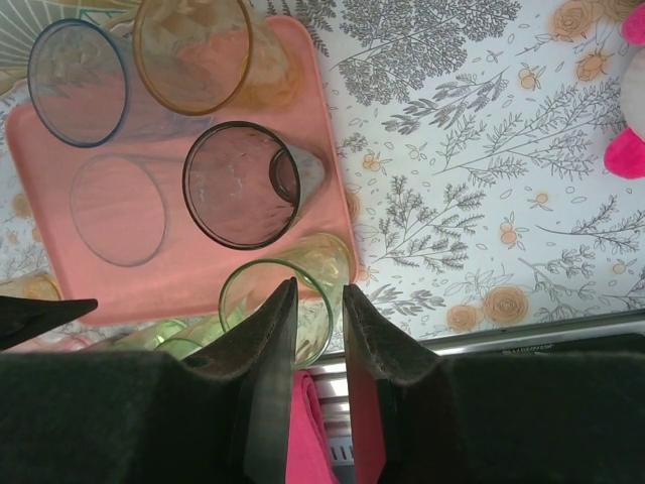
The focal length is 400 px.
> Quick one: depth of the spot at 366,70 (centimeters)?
Approx. 35.3 cm
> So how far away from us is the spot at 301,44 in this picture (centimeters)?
Approx. 35.5 cm
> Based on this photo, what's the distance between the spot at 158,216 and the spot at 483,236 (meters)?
Approx. 0.339 m
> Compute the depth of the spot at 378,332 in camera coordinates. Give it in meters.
Approx. 0.095 m
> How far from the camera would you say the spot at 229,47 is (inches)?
Approx. 9.9 in
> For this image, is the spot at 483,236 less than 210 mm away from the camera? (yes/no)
No
